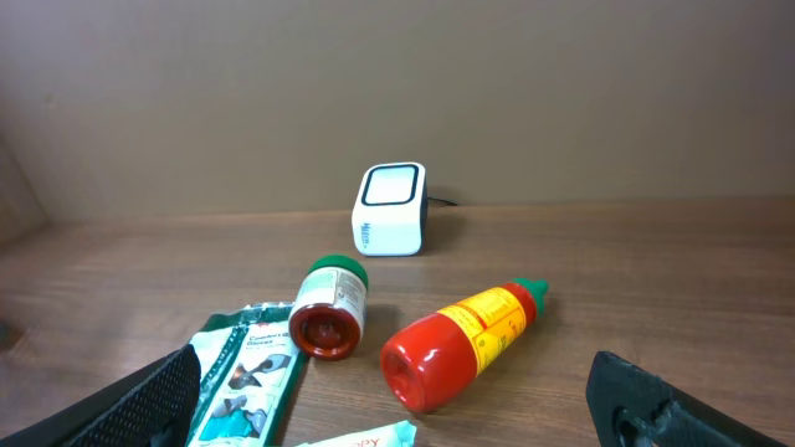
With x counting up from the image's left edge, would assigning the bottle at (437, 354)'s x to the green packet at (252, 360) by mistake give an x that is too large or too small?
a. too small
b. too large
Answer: b
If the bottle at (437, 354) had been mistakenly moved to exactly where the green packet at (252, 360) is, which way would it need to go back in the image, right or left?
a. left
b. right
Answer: b
